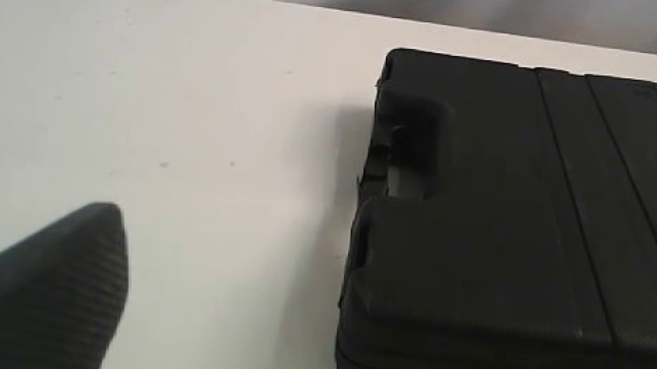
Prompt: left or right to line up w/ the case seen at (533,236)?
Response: right

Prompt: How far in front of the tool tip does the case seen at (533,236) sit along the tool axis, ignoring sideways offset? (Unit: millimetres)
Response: 193 millimetres

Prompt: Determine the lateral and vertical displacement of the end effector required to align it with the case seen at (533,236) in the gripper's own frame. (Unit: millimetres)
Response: 63 millimetres to the right, 115 millimetres down

